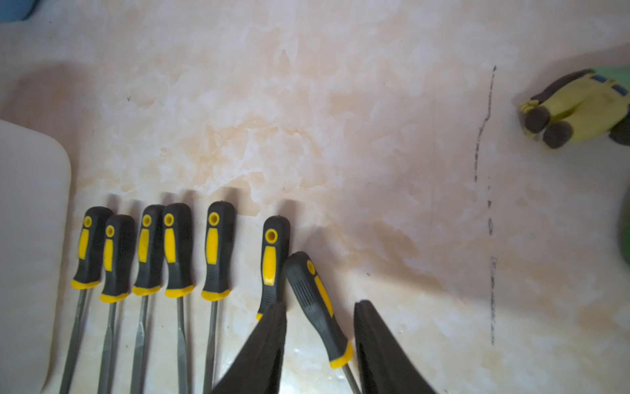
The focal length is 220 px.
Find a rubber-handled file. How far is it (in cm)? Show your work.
Position in the image: (307, 280)
Edges: (305, 314), (330, 301)
Apparent span = √((330 − 305)² + (314 − 301)²) = 28 px
Actual span ≈ 1.6 cm
Depth = focal length × actual span / apparent span = 220 × 1.6 / 28 = 12.6 cm
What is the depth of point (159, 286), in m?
0.17
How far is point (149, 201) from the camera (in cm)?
18.2
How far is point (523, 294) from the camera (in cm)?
11.7
